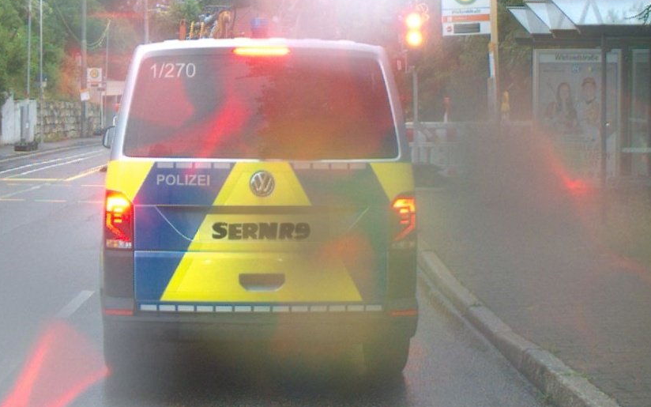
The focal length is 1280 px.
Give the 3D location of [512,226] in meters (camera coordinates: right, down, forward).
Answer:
(2.30, 0.26, 16.06)

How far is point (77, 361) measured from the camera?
26.1ft

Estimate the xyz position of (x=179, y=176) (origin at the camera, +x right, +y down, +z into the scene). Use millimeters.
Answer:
(-804, -140, 6997)

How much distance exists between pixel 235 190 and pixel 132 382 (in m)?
1.14

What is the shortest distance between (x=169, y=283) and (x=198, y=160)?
670 millimetres

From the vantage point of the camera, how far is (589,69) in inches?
759

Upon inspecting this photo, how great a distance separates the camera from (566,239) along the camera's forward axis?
14.4 m

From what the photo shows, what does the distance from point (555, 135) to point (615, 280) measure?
8413 mm

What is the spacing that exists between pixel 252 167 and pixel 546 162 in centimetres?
1299

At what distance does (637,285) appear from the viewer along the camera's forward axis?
10.9 meters

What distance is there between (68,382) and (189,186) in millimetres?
1220

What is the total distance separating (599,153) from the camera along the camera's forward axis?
63.7 ft

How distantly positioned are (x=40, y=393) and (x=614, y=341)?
369 cm

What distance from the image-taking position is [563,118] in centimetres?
1934

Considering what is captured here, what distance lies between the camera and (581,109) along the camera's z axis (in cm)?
1936

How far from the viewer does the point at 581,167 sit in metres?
19.4

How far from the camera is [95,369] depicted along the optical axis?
6920 mm

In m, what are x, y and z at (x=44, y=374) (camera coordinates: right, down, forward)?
(-1.62, 0.94, 7.32)
